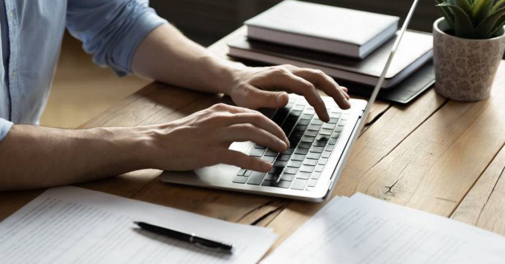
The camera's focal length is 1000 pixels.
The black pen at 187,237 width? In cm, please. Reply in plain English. The black pen at 187,237 has a width of 0.8 centimetres.
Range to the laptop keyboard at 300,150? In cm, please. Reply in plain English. From where the picture was taken, the laptop keyboard at 300,150 is about 137.3 centimetres away.
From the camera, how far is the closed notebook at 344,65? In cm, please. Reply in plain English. Relative to the camera, the closed notebook at 344,65 sits at a depth of 161.2 centimetres.
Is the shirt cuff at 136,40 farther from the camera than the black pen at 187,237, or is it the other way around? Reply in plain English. Ranking the shirt cuff at 136,40 and the black pen at 187,237 by depth, the farther comes out as the shirt cuff.
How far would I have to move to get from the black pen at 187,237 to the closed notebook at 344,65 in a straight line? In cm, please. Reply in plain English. The direct distance between the black pen at 187,237 and the closed notebook at 344,65 works out to 52.6 centimetres.
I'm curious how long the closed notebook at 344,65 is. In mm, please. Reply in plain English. From one end to the other, the closed notebook at 344,65 is roughly 333 millimetres.
